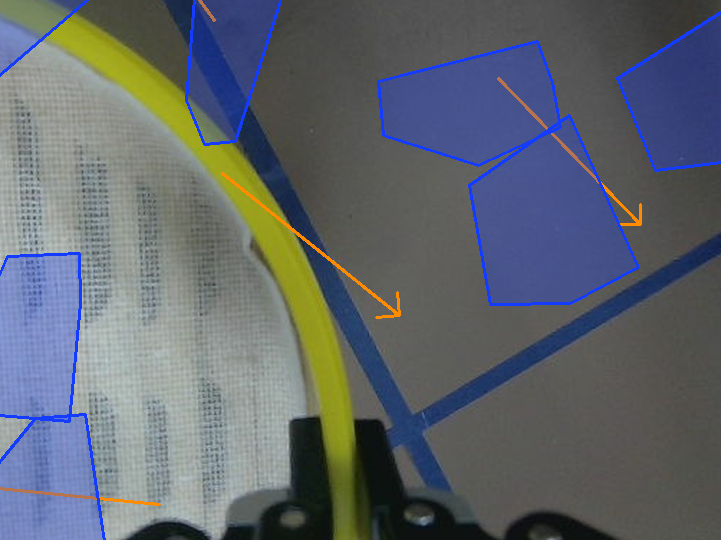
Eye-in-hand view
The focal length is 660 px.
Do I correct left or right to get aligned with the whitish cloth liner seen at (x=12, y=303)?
left
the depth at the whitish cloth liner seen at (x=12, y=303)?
16.9 cm
